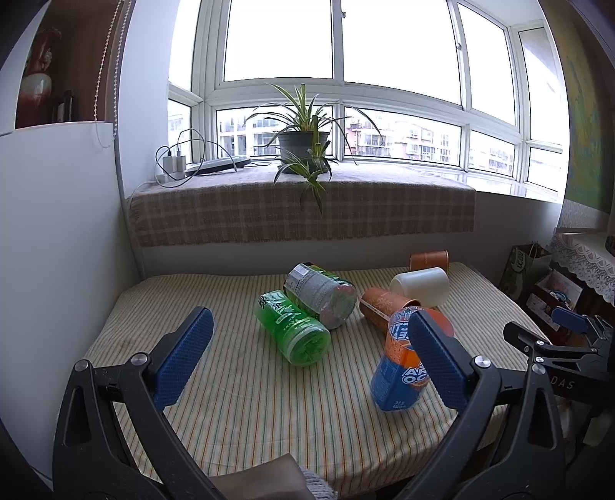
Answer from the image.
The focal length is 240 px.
### Distance of the orange-and-blue cup @ [400, 365] from the lens?
18.6 centimeters

### Would you say the striped table @ [238, 415] or the orange cup @ [381, 306] is farther from the camera?
The orange cup

### Is it point [160, 347] or the potted plant @ [304, 142] that's closer to the camera?
Point [160, 347]

